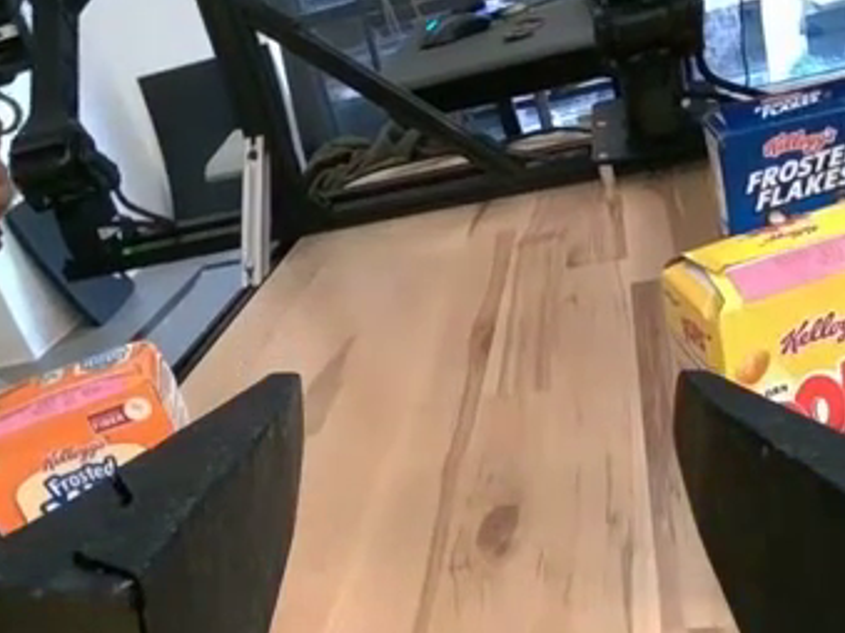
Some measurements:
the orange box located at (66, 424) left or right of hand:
left
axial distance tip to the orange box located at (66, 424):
160 millimetres
